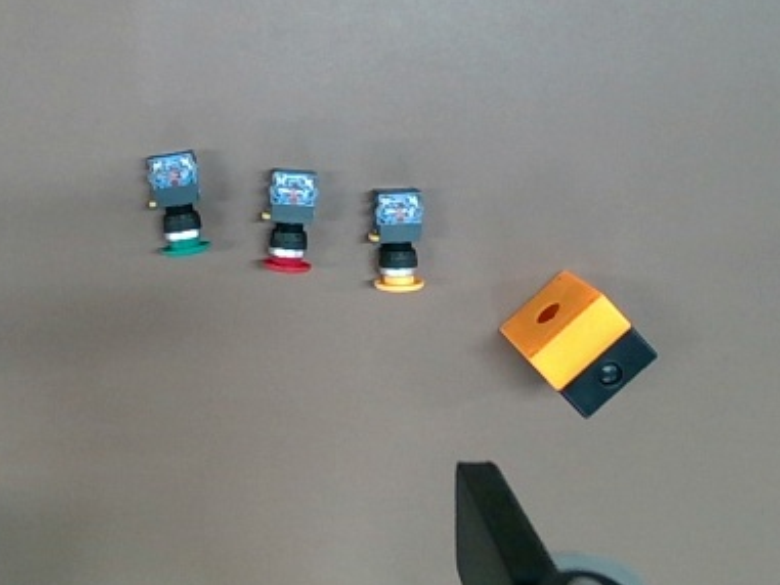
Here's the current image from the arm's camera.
### How much more must the gripper move forward for its fingers to be level with the button at (172, 199)? No need to be exact.
43cm.

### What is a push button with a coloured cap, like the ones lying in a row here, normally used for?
It is pressed to switch a machine or circuit on or off, or to send it a signal.

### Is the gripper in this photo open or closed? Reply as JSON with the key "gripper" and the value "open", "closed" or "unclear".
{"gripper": "unclear"}

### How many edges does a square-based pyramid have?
Eight edges

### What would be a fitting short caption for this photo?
Control parts on a grey surface

### Is the button at (172, 199) rightward of where the gripper currently is? (Y/N)
N.

